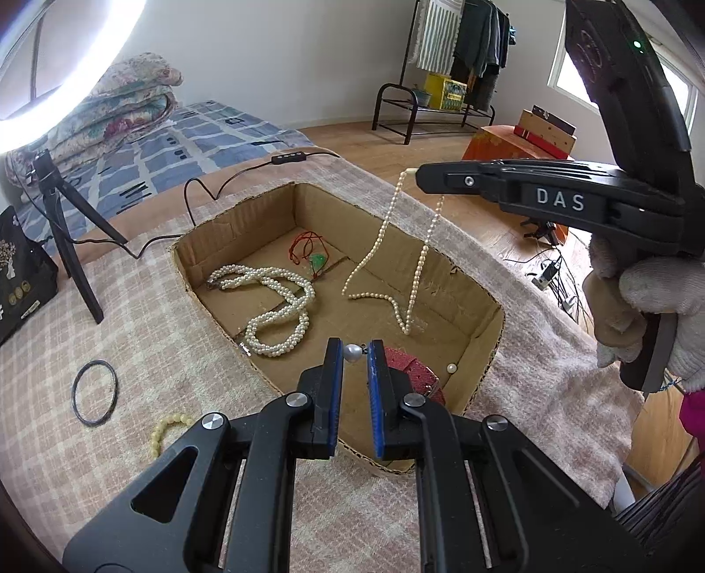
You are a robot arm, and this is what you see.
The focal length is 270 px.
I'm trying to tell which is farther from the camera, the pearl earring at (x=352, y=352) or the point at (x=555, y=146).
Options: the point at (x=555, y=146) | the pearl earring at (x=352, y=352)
the point at (x=555, y=146)
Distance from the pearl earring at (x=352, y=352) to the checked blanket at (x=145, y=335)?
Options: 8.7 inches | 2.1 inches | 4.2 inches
8.7 inches
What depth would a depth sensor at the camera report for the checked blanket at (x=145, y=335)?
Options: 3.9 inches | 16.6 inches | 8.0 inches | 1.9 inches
8.0 inches
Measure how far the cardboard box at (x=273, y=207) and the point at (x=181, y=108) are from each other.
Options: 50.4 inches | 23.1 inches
50.4 inches
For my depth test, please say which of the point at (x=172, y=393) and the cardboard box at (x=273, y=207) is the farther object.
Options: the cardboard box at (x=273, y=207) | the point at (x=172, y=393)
the cardboard box at (x=273, y=207)
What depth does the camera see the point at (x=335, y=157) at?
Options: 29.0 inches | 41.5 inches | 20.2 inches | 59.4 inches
20.2 inches
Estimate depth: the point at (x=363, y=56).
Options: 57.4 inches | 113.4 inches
57.4 inches
